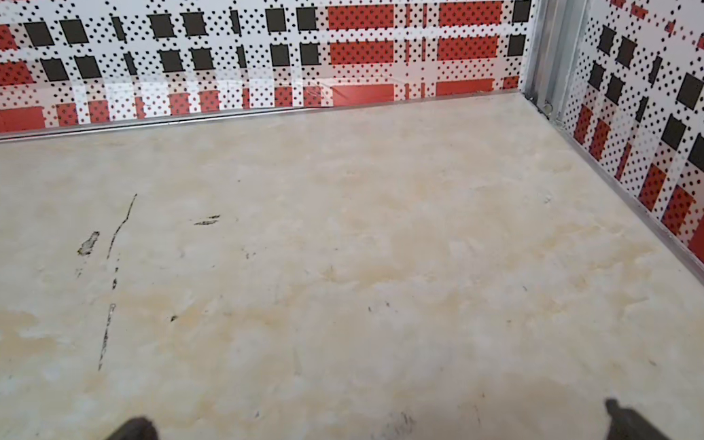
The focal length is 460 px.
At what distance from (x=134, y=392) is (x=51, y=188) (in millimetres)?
238

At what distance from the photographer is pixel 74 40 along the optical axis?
0.43m

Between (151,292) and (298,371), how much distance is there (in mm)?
113

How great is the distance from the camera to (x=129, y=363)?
10.10 inches

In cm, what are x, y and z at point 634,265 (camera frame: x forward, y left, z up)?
(28.4, -17.9, -2.6)

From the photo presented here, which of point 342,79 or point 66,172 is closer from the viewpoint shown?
point 66,172

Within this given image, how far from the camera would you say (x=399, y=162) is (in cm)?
39.2

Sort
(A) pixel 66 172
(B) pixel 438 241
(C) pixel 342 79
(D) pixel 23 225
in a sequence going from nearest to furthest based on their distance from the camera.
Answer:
(B) pixel 438 241 < (D) pixel 23 225 < (A) pixel 66 172 < (C) pixel 342 79

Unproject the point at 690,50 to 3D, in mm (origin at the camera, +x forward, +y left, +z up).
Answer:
(324, -254, 119)

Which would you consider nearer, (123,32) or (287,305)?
(287,305)

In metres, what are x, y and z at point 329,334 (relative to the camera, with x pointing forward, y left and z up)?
(0.263, 0.012, -0.059)

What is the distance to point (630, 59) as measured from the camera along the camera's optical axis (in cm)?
38.2

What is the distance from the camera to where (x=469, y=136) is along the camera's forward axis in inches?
16.42

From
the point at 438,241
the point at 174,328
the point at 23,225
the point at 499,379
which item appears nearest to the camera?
the point at 499,379

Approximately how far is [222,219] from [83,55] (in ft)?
0.76

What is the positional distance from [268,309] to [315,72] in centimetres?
27.9

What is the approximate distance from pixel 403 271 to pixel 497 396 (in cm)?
9.3

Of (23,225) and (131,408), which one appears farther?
(23,225)

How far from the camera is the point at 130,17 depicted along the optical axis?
0.42 meters

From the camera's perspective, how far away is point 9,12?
40.4cm

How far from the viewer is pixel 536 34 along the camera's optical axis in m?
0.48

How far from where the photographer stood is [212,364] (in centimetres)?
25.2

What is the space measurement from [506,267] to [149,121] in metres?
0.38
